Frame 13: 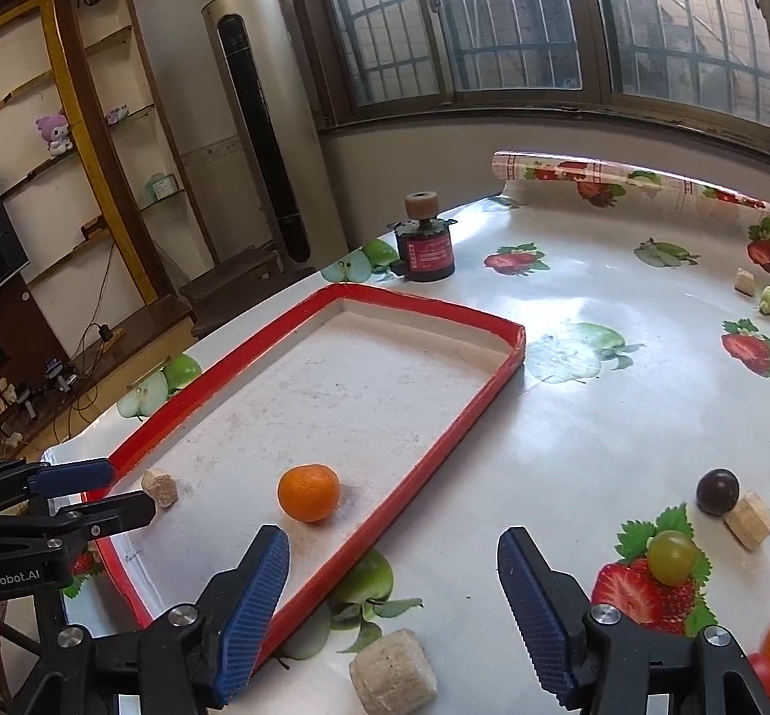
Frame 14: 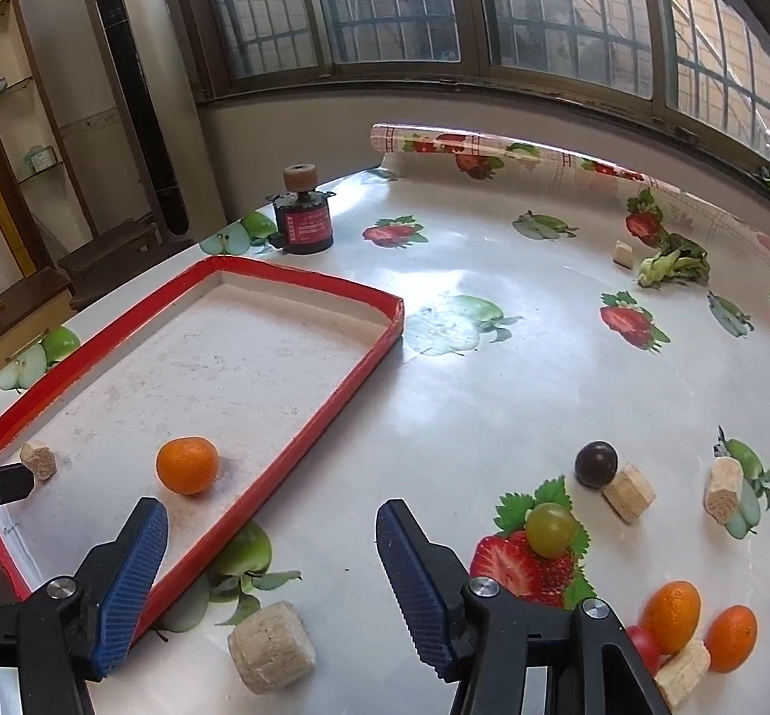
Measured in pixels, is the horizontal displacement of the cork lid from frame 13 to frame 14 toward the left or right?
left

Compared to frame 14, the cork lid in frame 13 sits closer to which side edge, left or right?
right

